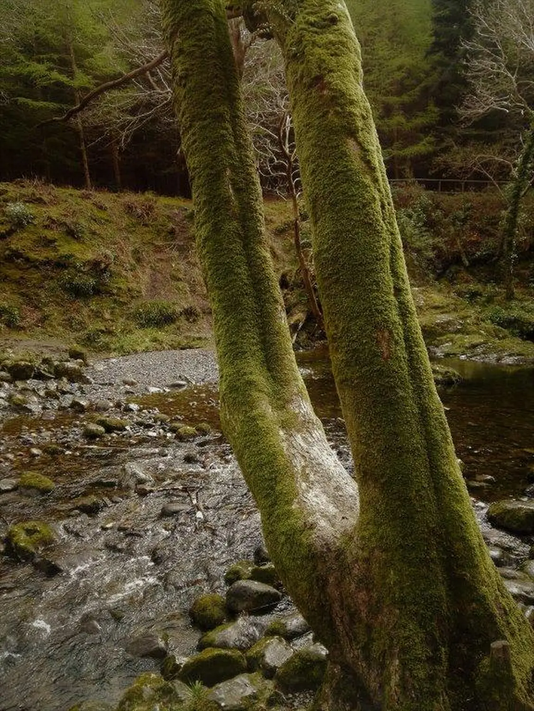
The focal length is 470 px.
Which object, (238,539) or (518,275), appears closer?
(238,539)

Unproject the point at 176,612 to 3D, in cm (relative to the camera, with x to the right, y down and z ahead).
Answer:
(-68, 194, 357)

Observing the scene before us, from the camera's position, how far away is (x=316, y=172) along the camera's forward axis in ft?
6.73

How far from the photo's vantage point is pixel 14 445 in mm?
6922

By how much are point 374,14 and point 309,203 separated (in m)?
33.0

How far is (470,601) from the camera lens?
1.86m

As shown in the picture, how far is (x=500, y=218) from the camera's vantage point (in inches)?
925

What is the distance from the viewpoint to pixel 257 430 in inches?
99.0

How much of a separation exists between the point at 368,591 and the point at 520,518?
3.47 m

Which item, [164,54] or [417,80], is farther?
[417,80]

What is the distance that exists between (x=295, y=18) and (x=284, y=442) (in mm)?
2062

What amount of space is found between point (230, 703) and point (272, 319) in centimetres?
197

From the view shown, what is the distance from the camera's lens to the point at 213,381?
39.8 ft

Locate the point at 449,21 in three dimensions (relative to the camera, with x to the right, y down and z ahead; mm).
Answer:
(10153, -18654, 26375)

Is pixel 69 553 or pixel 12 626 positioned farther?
pixel 69 553

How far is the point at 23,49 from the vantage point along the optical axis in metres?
21.6

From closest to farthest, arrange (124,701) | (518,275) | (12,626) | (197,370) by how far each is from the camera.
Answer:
(124,701)
(12,626)
(197,370)
(518,275)

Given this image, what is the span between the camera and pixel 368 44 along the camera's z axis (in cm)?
2791

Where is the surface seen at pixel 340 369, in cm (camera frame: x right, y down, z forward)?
(31, 6, 201)

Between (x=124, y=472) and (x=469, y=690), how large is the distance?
15.9ft

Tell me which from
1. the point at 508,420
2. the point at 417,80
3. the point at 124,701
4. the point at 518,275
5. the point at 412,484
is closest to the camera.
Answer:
the point at 412,484

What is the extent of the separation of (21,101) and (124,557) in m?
22.0

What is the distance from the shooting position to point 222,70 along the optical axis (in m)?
2.58
